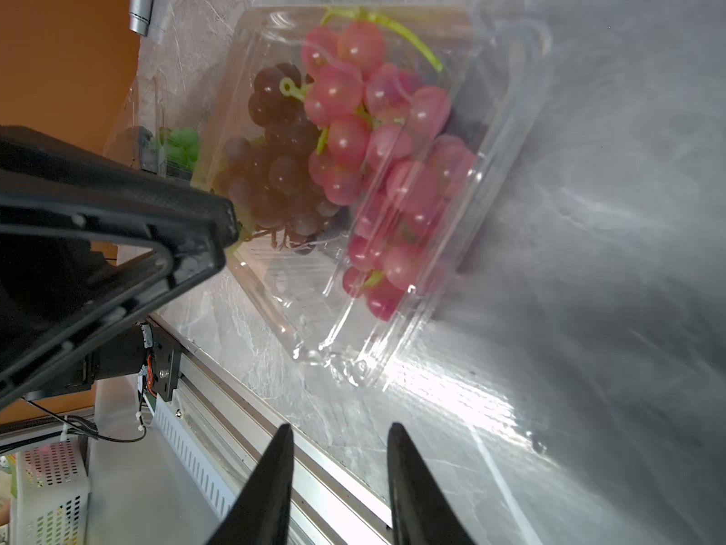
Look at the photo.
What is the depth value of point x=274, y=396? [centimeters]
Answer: 24.6 cm
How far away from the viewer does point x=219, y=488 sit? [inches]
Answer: 11.5 in
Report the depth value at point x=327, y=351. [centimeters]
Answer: 21.3 cm
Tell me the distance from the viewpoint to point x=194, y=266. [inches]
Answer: 3.6 in
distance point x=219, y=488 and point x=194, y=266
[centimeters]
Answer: 29.5 cm
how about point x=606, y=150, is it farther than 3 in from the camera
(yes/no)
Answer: Yes
